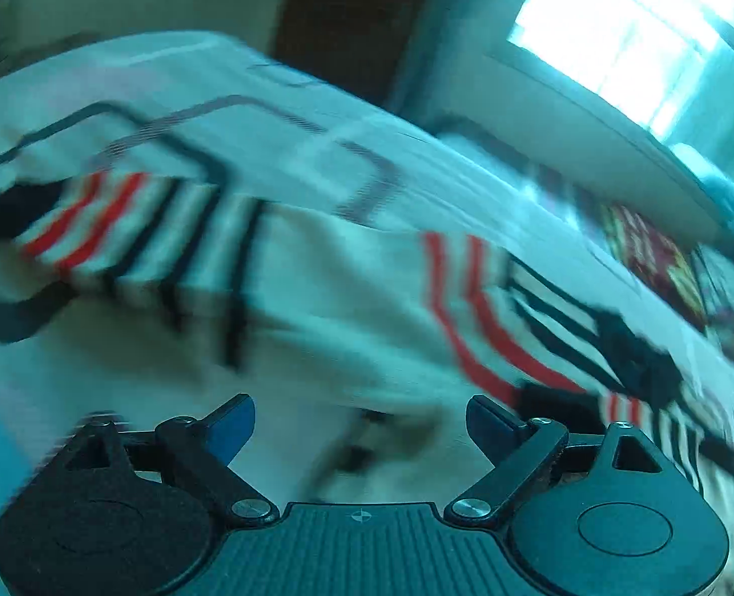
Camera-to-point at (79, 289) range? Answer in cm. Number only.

18.0

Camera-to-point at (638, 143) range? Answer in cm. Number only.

137.0

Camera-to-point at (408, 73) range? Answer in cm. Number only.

155.7

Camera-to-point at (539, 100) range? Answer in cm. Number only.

148.2

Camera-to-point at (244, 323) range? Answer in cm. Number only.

18.8

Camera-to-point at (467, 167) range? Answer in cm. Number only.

46.3

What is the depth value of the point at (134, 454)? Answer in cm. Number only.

8.0

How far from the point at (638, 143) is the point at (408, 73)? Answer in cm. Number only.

118.6

